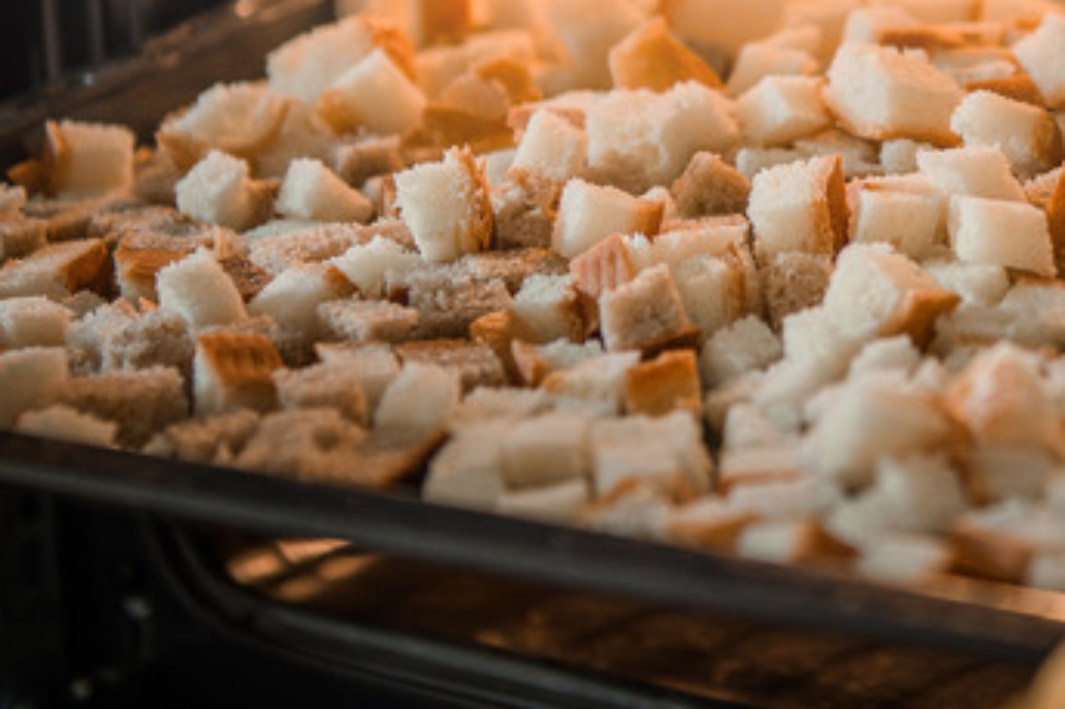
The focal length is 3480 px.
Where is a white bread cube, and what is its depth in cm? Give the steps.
Location: (871, 428)
Endpoints: (806, 450), (939, 404)
Span in pixels = √((939 − 806)² + (450 − 404)²) = 141 px
Physical span ≈ 2.0 cm
Distance from the camera = focal length × physical span / span in pixels = 3480 × 2.0 / 141 = 49.4 cm
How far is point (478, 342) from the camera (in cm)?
56.4
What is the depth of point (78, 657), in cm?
64.1
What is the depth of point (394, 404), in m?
0.53
